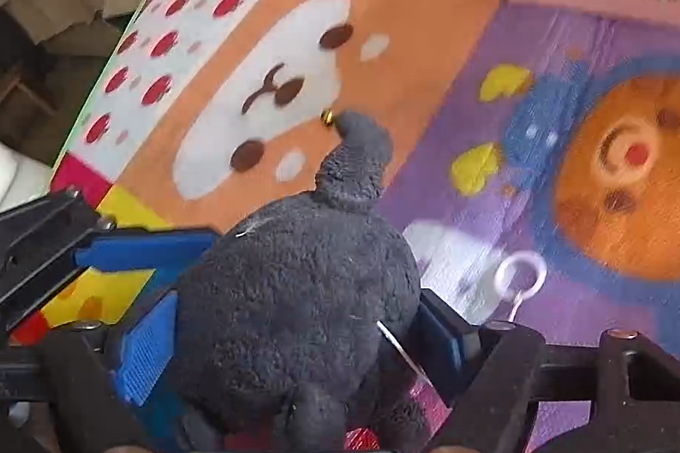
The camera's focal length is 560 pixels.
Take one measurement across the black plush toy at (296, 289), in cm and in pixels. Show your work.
Physical size ~ 5.3 cm
Edge pixels: (177, 295), (419, 284)
Size in the image = sqrt((419 - 177)**2 + (295 - 284)**2) = 242 px
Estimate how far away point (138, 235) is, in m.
0.215
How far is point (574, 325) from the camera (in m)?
0.154
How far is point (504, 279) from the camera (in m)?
0.178
